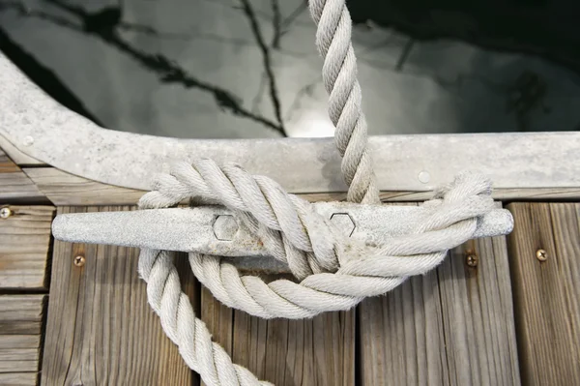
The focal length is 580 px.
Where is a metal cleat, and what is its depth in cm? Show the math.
Position in the image: (238, 237)
Opposite edges: (52, 229), (512, 222)
Size in the image = √((512 − 52)² + (229 − 222)²) = 460 px
True size ≈ 38.0 cm
Depth = focal length × true size / size in the image = 580 × 38.0 / 460 = 47.9 cm
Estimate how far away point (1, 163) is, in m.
0.565
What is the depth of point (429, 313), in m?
0.520
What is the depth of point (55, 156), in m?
0.567
